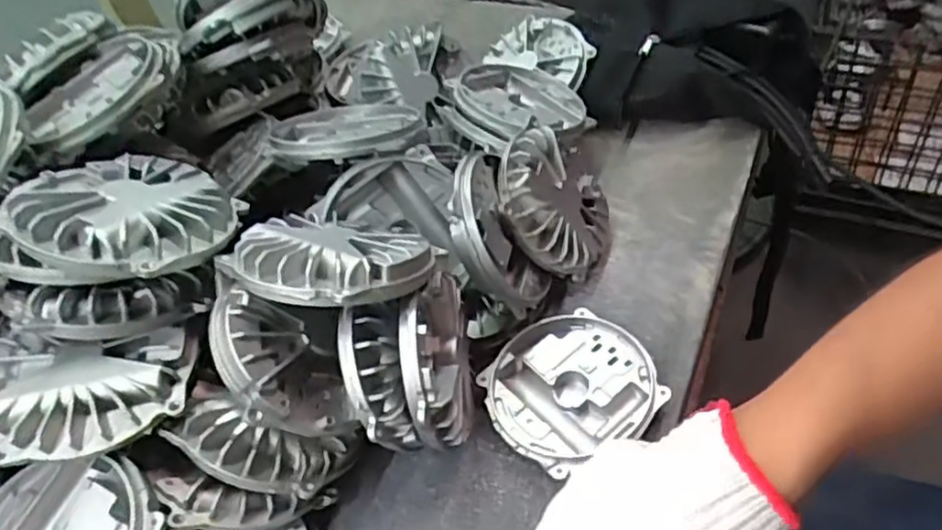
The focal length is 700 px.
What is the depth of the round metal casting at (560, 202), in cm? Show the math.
Opposite edges: (523, 129), (582, 280)
True span ≈ 12.1 cm
Apparent span = √((582 − 523)² + (280 − 129)²) = 162 px
Distance from the camera = focal length × true span ÷ apparent span = 700 × 12.1 ÷ 162 = 52.3 cm
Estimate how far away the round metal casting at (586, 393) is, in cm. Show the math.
Opposite edges: (495, 430), (645, 348)
True span ≈ 11.4 cm
Apparent span = √((645 − 495)² + (430 − 348)²) = 171 px
Distance from the camera = focal length × true span ÷ apparent span = 700 × 11.4 ÷ 171 = 46.7 cm
